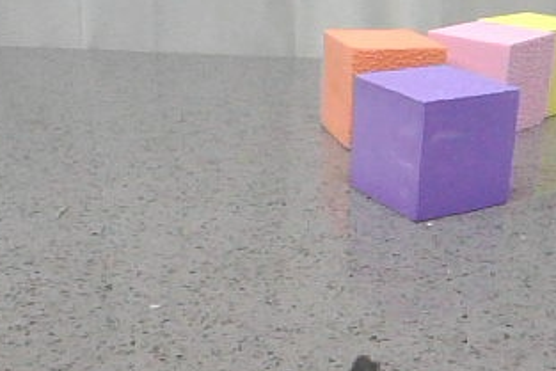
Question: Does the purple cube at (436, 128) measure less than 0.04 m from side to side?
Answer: No

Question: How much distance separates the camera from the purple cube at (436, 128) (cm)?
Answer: About 40.5 cm

